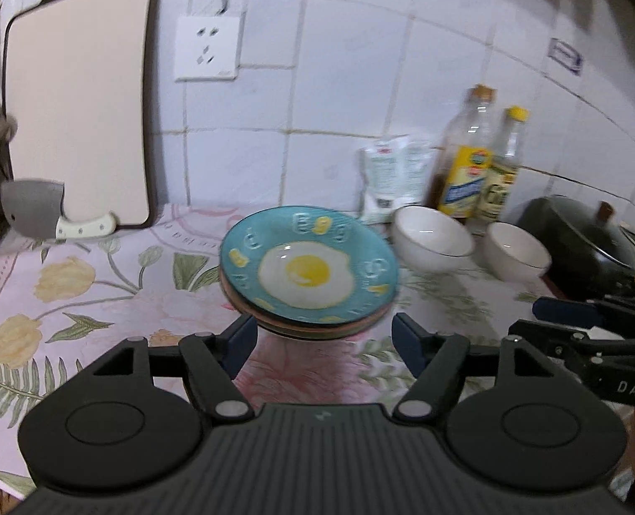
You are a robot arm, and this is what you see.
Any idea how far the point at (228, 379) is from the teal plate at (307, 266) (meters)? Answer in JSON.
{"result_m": 0.290}
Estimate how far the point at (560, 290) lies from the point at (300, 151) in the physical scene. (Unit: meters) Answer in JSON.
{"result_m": 0.512}
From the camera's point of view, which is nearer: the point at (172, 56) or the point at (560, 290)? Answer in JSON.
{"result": "point at (172, 56)"}
